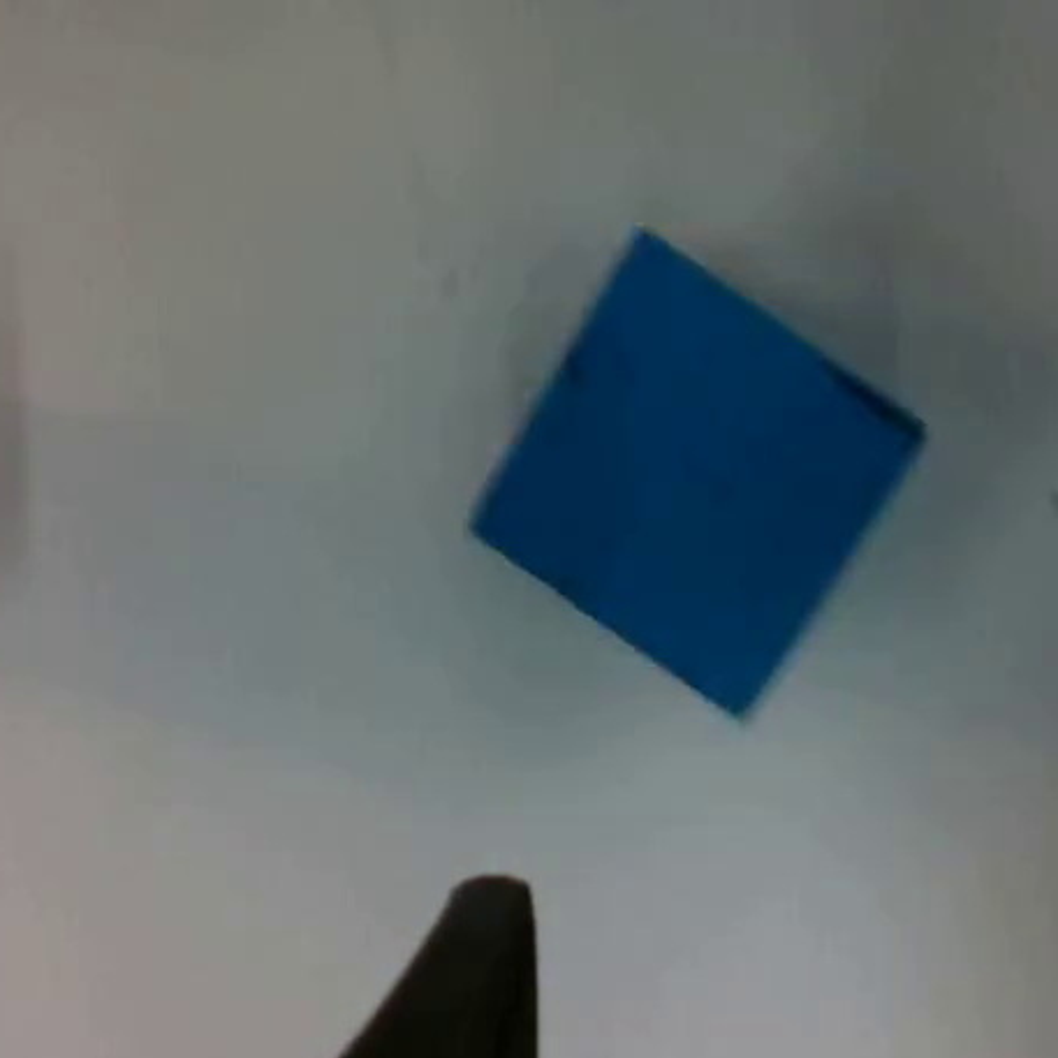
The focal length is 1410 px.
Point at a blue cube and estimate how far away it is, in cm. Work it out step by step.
Pixel: (695, 473)
Edges: (592, 618), (791, 330)
Apparent size = √((791 - 592)² + (618 - 330)²) = 350 px
True size ≈ 5.3 cm
Depth = focal length · true size / apparent size = 1410 · 5.3 / 350 = 21.4 cm
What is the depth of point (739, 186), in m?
0.248
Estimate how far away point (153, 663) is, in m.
0.270
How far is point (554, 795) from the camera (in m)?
0.262
